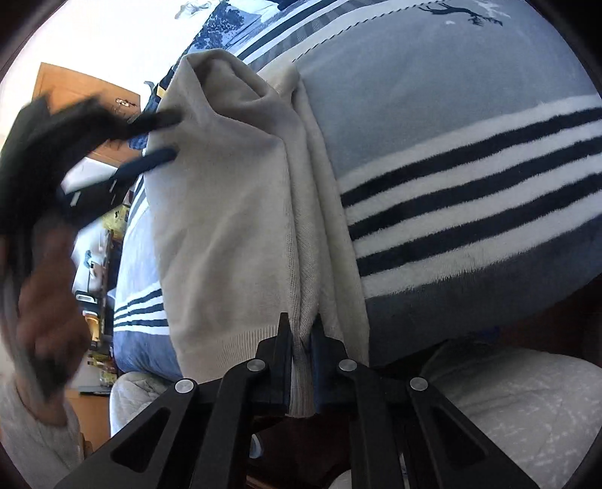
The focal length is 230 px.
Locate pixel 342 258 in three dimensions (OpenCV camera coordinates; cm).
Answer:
(2.8, 0.0, 14.0)

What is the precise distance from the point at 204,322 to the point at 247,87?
198 mm

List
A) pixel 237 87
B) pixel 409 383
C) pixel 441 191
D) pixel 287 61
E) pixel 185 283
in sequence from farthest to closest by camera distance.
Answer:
pixel 287 61
pixel 185 283
pixel 237 87
pixel 441 191
pixel 409 383

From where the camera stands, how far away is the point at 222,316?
165 millimetres

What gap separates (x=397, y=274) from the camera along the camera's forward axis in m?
0.12

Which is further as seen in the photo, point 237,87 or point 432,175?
point 237,87

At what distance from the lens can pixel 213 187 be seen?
0.18 metres

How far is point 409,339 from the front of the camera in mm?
113

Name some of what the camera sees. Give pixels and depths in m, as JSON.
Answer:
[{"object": "striped bed blanket", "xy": [470, 210], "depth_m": 0.100}, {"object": "beige sweater", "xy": [225, 210], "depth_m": 0.170}]

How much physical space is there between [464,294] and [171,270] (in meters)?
0.24

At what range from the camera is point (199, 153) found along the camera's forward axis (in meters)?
0.17

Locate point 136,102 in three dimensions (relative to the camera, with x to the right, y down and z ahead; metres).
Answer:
(-1.426, -1.384, 1.306)

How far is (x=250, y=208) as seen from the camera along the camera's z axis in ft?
0.52

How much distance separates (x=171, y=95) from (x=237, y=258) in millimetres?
158

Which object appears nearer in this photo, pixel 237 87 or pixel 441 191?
pixel 441 191

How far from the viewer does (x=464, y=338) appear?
0.314 ft

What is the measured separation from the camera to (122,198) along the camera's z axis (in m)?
0.18

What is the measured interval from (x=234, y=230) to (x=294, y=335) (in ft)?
0.30
